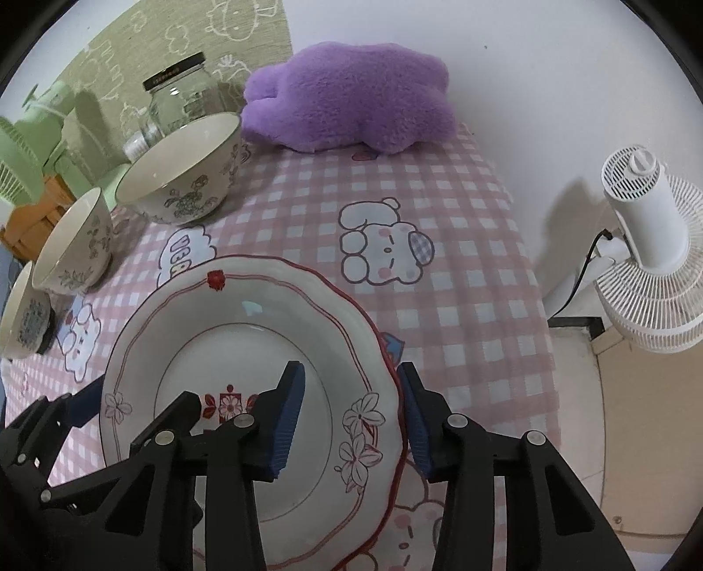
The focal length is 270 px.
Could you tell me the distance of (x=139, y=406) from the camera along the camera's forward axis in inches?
4.77

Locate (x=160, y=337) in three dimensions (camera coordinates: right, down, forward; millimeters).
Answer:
(-117, 23, 138)

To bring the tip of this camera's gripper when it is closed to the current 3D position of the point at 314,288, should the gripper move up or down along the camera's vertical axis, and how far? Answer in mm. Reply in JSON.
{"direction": "up", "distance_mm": 43}

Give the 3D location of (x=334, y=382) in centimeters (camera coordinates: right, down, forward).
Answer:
(-0.7, 3.8, 12.2)

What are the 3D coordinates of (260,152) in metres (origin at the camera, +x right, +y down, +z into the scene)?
(-0.100, -0.169, 0.261)

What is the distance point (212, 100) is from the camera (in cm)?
20.3

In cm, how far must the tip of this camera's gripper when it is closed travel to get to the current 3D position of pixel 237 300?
7.6

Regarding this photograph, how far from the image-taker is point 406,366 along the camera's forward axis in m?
0.113

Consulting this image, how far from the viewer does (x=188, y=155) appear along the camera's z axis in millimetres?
203

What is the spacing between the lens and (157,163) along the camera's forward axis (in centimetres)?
19.1

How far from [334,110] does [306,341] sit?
0.206 meters

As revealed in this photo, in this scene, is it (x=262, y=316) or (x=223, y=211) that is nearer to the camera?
(x=262, y=316)

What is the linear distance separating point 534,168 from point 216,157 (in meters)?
0.437

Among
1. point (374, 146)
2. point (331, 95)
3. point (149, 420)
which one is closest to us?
point (149, 420)

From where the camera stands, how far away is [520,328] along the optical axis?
0.468 ft

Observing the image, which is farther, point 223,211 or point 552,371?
point 223,211

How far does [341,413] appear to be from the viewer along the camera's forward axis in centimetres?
11.5

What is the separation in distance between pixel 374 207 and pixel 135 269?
0.226 m

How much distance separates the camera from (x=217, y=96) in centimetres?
20.8

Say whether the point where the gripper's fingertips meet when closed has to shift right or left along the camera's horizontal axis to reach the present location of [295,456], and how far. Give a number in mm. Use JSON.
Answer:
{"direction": "left", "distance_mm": 28}

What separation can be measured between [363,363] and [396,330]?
4.5cm

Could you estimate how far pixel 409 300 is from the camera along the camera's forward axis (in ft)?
0.522

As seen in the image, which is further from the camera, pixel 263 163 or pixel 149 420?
pixel 263 163

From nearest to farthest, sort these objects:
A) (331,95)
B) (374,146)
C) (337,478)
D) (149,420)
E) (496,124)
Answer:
(337,478) < (149,420) < (331,95) < (374,146) < (496,124)

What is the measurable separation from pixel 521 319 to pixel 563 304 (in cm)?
33.0

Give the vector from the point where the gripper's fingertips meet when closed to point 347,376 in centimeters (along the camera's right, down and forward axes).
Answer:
(-0.2, -0.4, -1.3)

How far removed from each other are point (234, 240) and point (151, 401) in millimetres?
134
